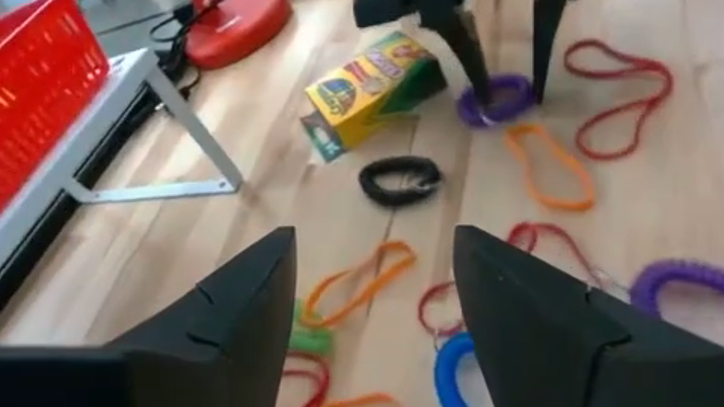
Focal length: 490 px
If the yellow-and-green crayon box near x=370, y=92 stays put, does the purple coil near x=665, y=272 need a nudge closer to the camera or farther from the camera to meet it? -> farther
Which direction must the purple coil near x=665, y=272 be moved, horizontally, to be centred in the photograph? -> left
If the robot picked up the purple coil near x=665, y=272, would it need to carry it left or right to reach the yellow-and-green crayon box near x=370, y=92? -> left
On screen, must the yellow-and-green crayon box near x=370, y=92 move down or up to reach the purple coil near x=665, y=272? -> down
